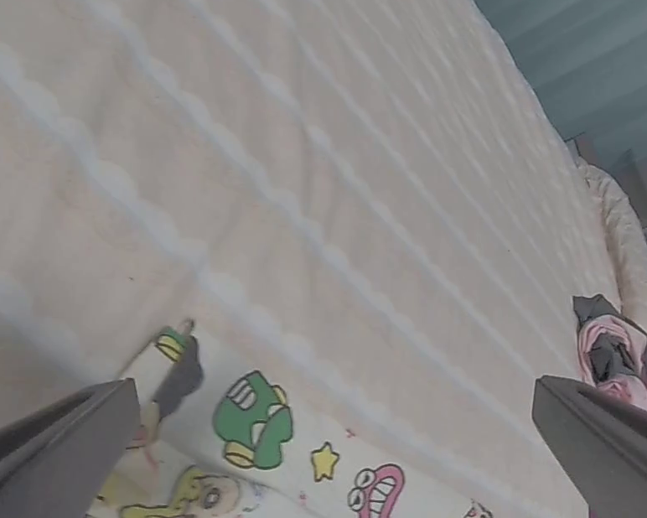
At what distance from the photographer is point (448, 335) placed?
392 millimetres

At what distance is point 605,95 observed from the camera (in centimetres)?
134.0

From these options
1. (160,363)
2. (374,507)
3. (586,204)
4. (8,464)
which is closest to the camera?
(8,464)

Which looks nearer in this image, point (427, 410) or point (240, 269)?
point (240, 269)

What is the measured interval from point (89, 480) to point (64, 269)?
12.6 centimetres

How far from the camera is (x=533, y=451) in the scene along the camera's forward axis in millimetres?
456

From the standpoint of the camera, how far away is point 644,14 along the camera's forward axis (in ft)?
3.50

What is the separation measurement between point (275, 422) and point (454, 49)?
68.9 centimetres

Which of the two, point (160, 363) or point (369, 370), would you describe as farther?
point (369, 370)

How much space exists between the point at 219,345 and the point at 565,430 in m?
0.16

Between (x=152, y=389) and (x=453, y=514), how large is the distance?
265mm

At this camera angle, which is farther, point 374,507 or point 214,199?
point 374,507

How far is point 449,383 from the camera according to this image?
37.1 cm

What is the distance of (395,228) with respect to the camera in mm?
378

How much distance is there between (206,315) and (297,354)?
0.06 m

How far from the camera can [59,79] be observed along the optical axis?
191 millimetres

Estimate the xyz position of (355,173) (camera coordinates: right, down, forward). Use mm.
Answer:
(27, -71, 357)

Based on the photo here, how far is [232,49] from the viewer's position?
289 mm

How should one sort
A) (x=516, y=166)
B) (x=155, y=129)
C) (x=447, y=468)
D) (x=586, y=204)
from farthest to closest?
(x=586, y=204) → (x=516, y=166) → (x=447, y=468) → (x=155, y=129)

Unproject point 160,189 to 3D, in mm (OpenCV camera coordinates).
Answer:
(-88, -36, 223)

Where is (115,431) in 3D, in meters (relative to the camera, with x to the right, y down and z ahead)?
(-0.045, 0.039, 0.090)

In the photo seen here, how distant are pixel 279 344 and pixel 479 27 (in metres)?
0.96

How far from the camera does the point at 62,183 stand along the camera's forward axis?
18.4cm
